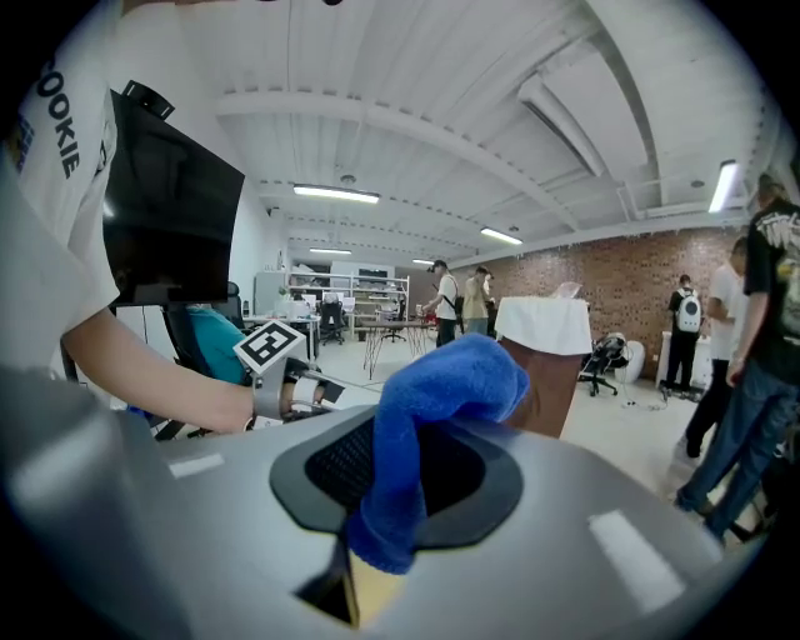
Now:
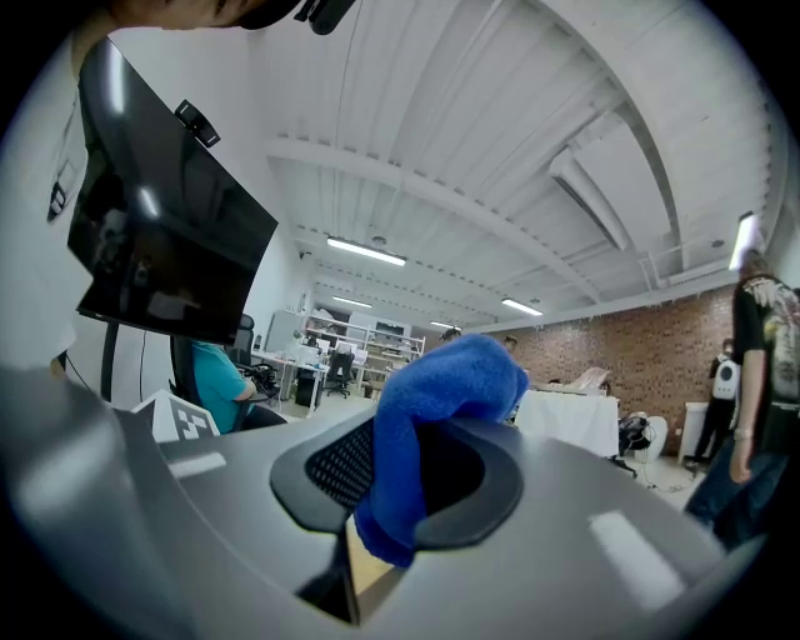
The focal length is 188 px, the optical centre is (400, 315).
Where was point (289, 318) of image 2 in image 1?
[271, 277]
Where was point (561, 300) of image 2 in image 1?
[540, 228]
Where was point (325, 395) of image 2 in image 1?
[322, 345]
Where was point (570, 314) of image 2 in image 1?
[549, 242]
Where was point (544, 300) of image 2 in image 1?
[523, 228]
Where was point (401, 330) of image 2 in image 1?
[385, 273]
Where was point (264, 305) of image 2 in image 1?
[244, 269]
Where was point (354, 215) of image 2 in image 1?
[317, 157]
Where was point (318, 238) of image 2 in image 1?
[283, 189]
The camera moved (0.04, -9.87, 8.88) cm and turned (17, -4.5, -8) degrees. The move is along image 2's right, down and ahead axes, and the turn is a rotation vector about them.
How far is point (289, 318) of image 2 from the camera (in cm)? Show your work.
Same point in image 1: (271, 277)
Lens distortion: too large to triangulate
Estimated depth ≈ 295.6 cm
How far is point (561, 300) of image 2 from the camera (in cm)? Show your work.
Same point in image 1: (540, 228)
Lens distortion: too large to triangulate
Estimated depth ≈ 341.3 cm
